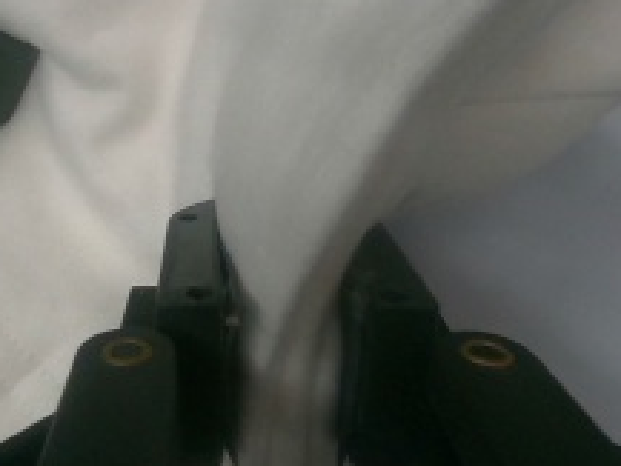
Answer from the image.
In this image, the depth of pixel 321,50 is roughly 0.081 meters.
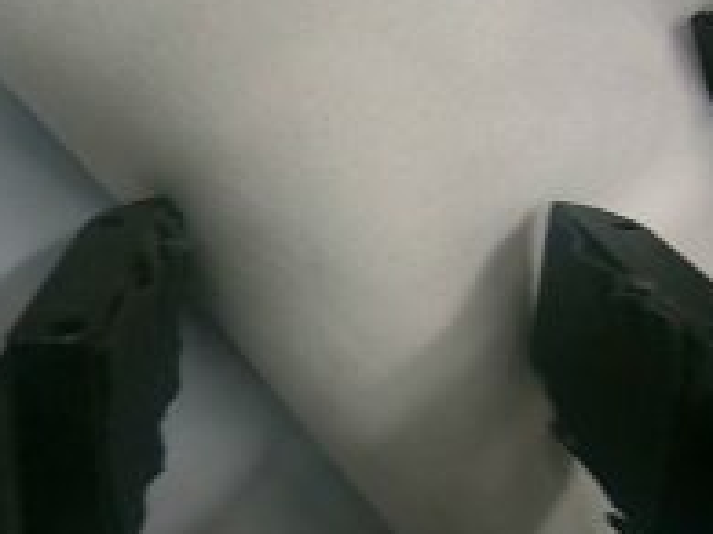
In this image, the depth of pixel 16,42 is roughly 0.085 meters.
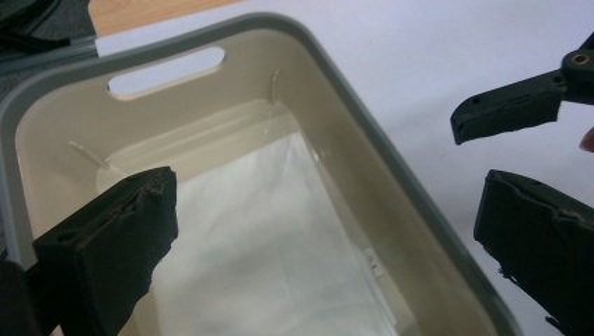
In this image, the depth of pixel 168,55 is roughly 0.206 meters.
